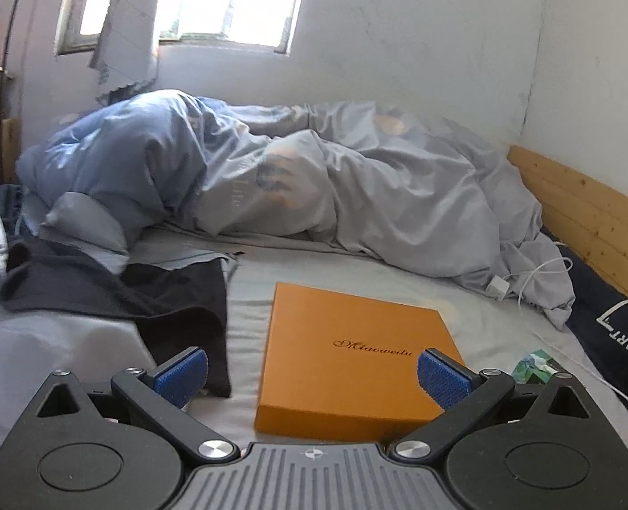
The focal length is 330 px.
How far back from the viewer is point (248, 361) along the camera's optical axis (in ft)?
1.34

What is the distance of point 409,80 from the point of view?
41.88 inches

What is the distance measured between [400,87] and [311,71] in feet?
1.06

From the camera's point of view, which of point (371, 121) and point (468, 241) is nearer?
point (468, 241)

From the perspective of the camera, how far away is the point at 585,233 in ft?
2.83

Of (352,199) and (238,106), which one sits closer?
(352,199)

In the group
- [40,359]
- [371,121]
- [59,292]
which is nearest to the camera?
[40,359]

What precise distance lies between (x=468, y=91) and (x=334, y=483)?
4.607 feet

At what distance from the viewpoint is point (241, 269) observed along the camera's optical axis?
24.02 inches

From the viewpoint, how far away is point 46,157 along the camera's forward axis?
64.9 cm

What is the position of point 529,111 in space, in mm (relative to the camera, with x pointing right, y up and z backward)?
(948, 651, -1147)

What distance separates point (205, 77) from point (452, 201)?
85.8 centimetres

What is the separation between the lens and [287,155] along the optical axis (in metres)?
0.71

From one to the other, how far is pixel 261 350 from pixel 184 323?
112 millimetres

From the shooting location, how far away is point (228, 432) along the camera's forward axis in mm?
308

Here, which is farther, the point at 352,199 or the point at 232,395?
the point at 352,199

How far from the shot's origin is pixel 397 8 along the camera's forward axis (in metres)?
0.93

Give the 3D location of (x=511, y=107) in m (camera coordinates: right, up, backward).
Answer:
(0.848, 0.652, -1.154)

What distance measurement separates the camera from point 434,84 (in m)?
1.08

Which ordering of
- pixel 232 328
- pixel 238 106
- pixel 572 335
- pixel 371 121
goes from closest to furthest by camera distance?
pixel 232 328, pixel 572 335, pixel 371 121, pixel 238 106

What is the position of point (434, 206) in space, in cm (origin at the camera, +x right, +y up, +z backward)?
(28.6, 11.7, -74.9)

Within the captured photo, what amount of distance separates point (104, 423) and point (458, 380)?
4.14 inches

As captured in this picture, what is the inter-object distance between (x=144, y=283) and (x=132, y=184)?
0.602 feet
